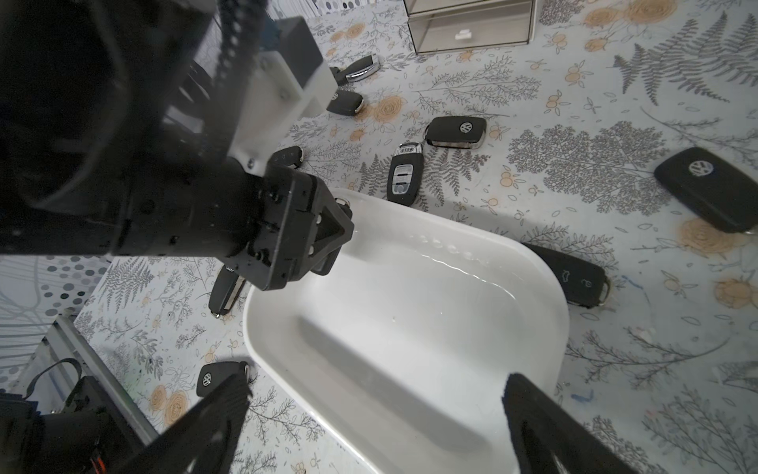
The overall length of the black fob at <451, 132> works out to 6.6 cm.
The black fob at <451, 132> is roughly 3.6 cm across.
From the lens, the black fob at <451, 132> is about 30.0 cm away.
